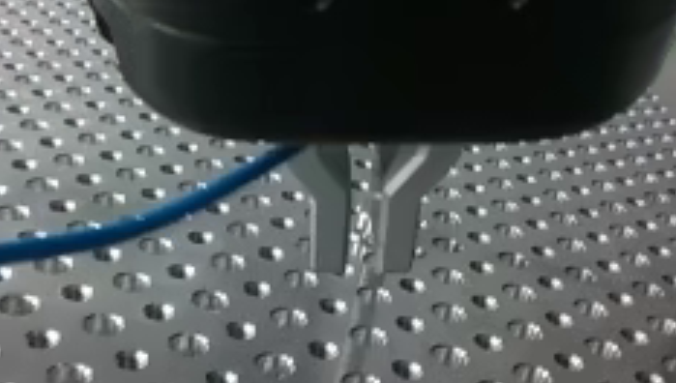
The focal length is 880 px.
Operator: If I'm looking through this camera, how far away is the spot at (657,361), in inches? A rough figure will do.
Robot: Around 9in.
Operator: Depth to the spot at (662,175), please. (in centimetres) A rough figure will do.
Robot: Depth: 37cm.
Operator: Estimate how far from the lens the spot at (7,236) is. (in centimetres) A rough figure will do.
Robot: Depth: 22cm.
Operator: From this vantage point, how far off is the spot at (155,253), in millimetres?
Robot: Its depth is about 237mm.
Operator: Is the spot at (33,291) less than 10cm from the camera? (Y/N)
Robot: N
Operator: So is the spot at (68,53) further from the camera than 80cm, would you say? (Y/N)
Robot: N
